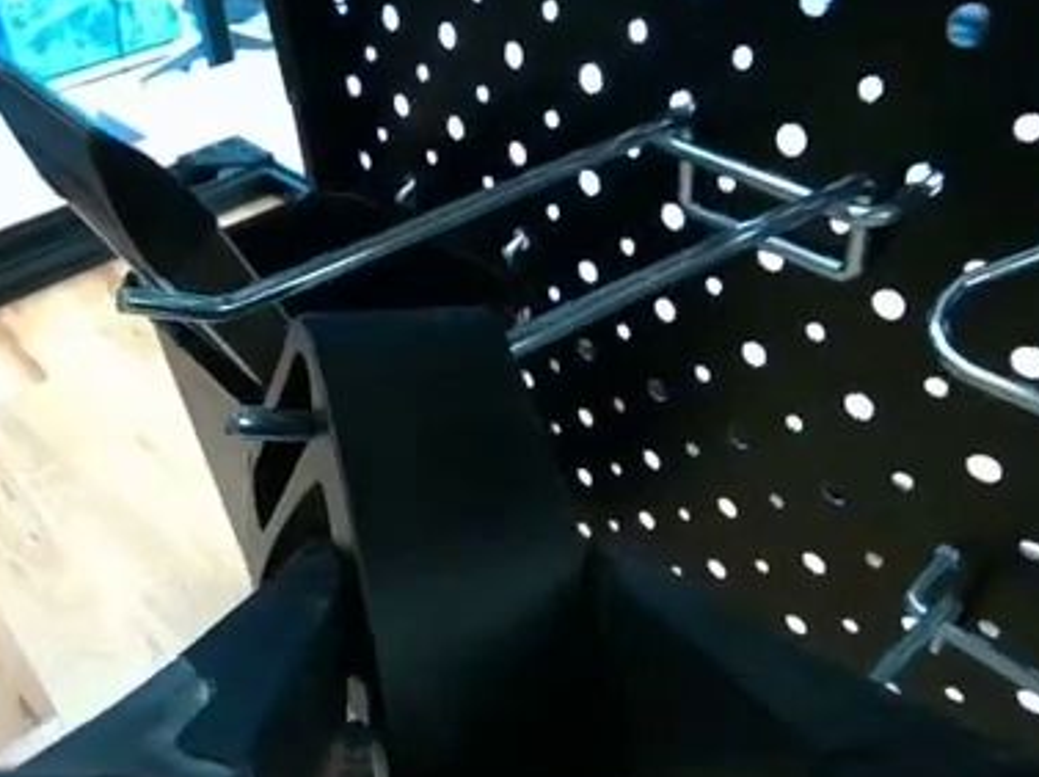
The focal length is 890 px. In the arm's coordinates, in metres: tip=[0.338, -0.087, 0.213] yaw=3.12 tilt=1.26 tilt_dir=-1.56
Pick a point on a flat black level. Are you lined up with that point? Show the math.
Flat black level: at (428, 563)
Spot straight below the gripper: (477, 578)
Gap right in the image ≈ -0.005 m
Gap up in the image ≈ -0.007 m
Image right, in the arm's axes = (cos(yaw), sin(yaw)) = (cos(3.12), sin(3.12)) = (-1.000, 0.022)
Image up, in the arm's axes = (-sin(yaw), cos(yaw)) = (-0.022, -1.000)
Move = gap right * image right + gap up * image up = -0.005 * (-1.000, 0.022) + (-0.007) * (-0.022, -1.000) = (0.005, 0.007) m
Target = tip + move = (0.338, -0.087) + (0.005, 0.007) = (0.343, -0.080) m
Length of the move = sqrt(0.005^2 + 0.007^2) = 0.009 m
Lined up (within 0.02 m)? 0.009 < 0.02, so yes
